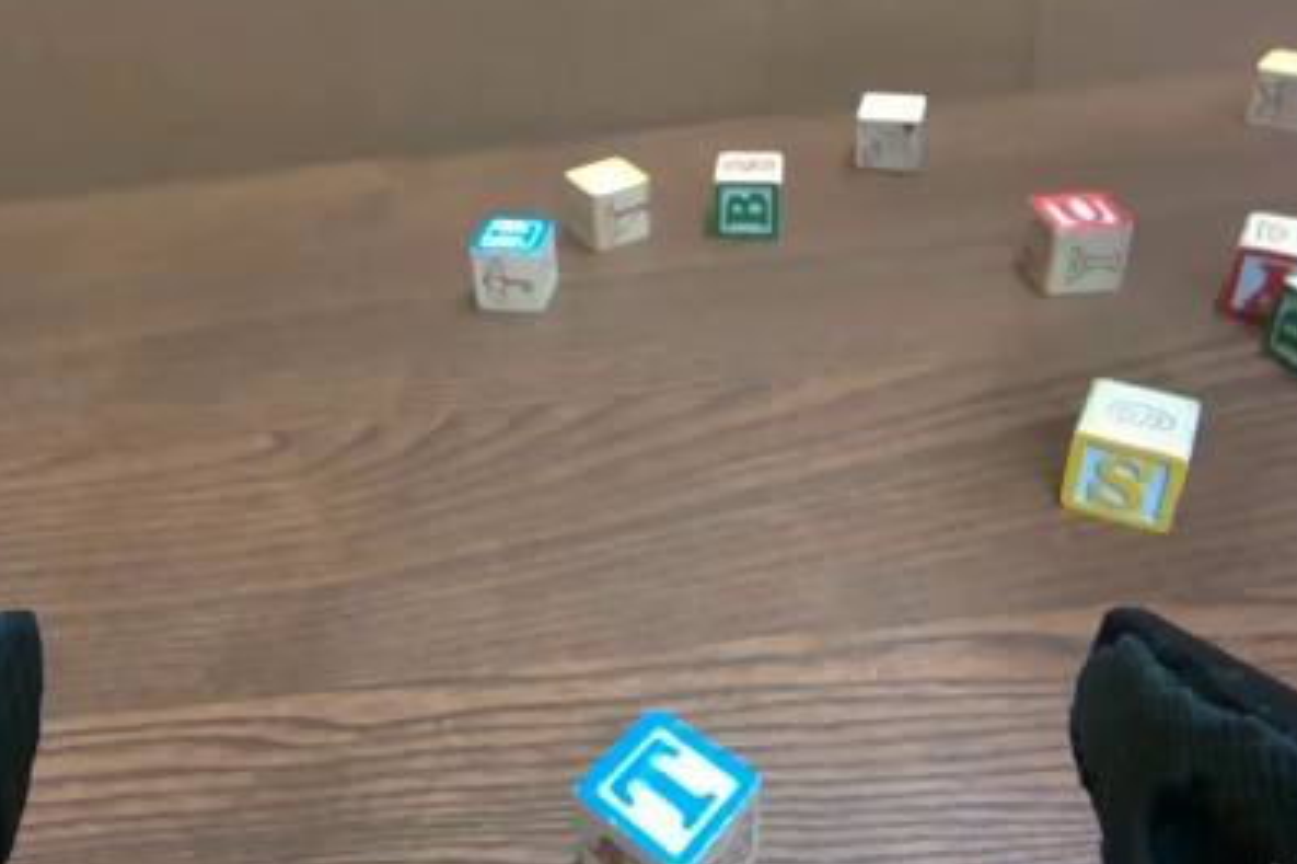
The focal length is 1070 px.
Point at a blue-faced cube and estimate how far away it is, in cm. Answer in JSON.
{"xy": [664, 796], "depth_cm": 22.8}
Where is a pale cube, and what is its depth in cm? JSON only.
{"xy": [513, 248], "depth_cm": 45.0}
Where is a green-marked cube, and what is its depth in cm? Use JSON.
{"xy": [747, 169], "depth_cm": 49.4}
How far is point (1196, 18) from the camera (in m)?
0.605
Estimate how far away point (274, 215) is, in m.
0.577
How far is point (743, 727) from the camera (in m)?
0.276
